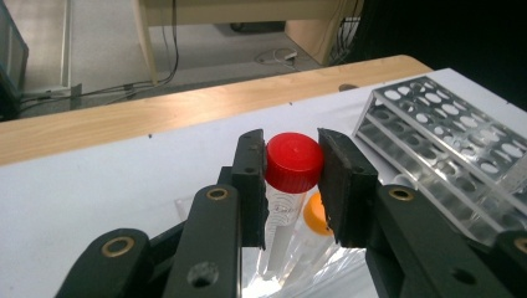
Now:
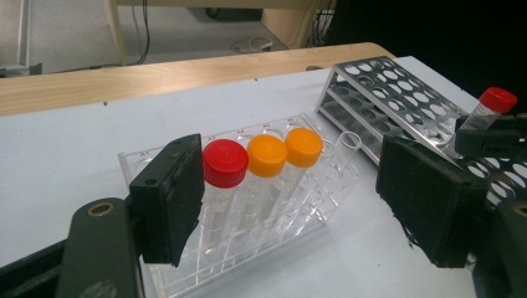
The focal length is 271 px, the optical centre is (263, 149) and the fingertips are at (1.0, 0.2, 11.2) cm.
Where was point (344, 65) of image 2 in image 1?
[384, 90]
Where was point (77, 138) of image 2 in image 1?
[127, 172]
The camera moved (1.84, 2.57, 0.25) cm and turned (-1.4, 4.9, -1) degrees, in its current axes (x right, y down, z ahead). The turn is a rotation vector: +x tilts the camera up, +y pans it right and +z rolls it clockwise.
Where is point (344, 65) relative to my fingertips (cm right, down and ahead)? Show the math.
In image 1: (384, 90)
Lens distortion: small
Without the rotation = (384, 90) rotated by (1.4, -4.9, 1) degrees = (359, 87)
Disparity in y = 87 - 65 = 22 px
Pixels from centre = 87 - 149 = -62 px
Depth = (focal length * move down - pixels from centre * move ahead) / disparity = (271 * 2.57 - (-62) * 0.25) / 22 = (696.47 - (-15.5)) / 22 = 711.97 / 22 = 32.4 cm
Right of the camera = (x - centre x) * depth / focal length = (344 - 263) * 32.4 / 271 = 9.7 cm
Down from the camera = (y - centre y) * depth / focal length = (65 - 149) * 32.4 / 271 = -10.0 cm
From the fingertips = (right, down, depth) - fingertips = (9.7, -10.0, 32.4) - (1.0, 0.2, 11.2) = (8.7, -10.2, 21.2) cm
Between the fingers? no
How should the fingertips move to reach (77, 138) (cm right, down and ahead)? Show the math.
In image 1: (127, 172)
Lens distortion: small
Without the rotation = (127, 172) rotated by (1.4, -4.9, 1) degrees = (97, 164)
Disparity in y = 164 - 138 = 26 px
Pixels from centre = 164 - 149 = 15 px
Depth = (focal length * move down - pixels from centre * move ahead) / disparity = (271 * 2.57 - 15 * 0.25) / 26 = (696.47 - 3.75) / 26 = 692.72 / 26 = 26.6 cm
Right of the camera = (x - centre x) * depth / focal length = (77 - 263) * 26.6 / 271 = -18.3 cm
Down from the camera = (y - centre y) * depth / focal length = (138 - 149) * 26.6 / 271 = -1.1 cm
From the fingertips = (right, down, depth) - fingertips = (-18.3, -1.1, 26.6) - (1.0, 0.2, 11.2) = (-19.3, -1.3, 15.4) cm
Between the fingers? no
